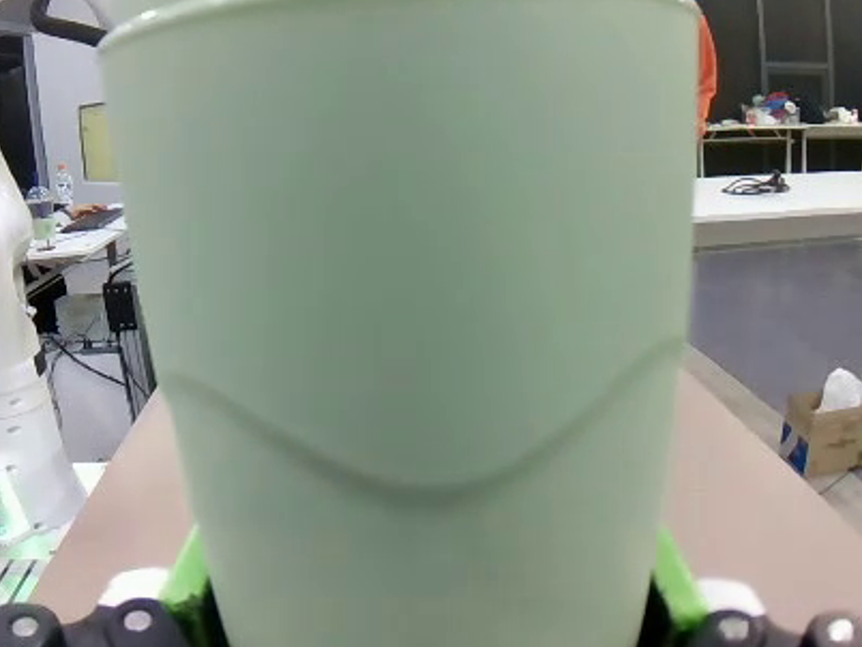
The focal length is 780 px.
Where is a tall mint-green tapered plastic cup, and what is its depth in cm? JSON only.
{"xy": [408, 178], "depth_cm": 6.5}
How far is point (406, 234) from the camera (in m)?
0.066
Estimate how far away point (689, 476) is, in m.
0.529
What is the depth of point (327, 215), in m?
0.067
